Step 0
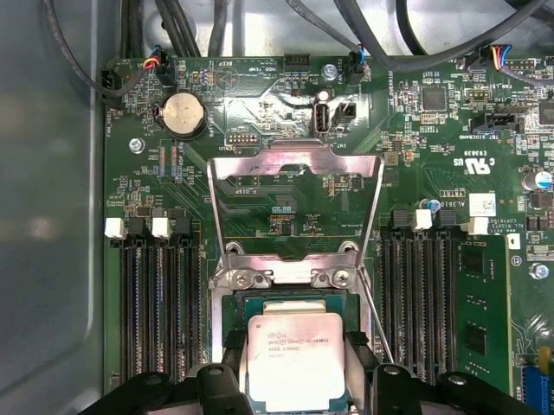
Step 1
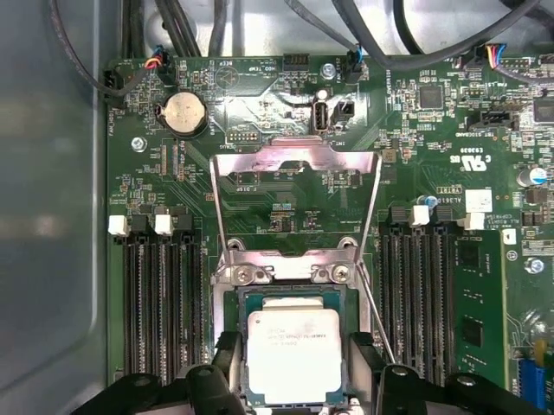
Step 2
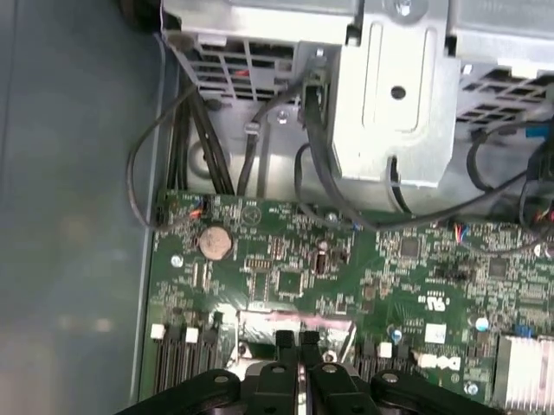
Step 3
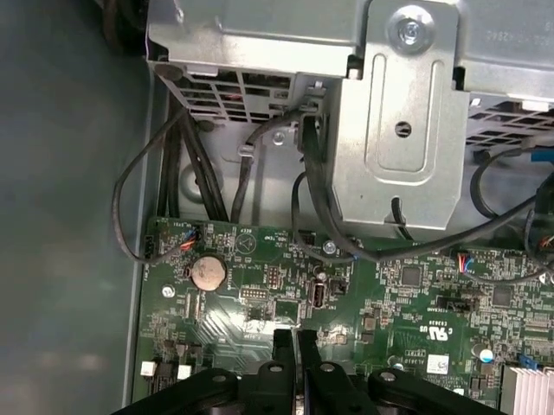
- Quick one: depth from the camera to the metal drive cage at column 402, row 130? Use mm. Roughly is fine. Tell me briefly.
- It's roughly 127 mm from the lens.
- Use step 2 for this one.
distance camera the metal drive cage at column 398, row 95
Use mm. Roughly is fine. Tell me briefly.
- Roughly 136 mm.
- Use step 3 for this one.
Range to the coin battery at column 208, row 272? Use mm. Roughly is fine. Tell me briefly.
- Depth: 201 mm.
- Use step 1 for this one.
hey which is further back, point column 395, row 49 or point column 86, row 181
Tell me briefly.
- That would be point column 395, row 49.
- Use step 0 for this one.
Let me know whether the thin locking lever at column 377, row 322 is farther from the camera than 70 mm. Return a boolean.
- true
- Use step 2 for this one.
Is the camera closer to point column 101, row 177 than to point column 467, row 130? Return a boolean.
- true
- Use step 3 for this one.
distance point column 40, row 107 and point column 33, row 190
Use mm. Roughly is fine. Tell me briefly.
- Approximately 27 mm.
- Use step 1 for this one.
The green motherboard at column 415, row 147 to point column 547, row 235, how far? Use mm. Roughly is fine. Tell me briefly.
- Straight line: 79 mm.
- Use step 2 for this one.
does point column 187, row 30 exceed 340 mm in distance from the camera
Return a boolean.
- false
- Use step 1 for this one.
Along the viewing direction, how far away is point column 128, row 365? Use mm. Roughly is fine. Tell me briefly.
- Roughly 164 mm.
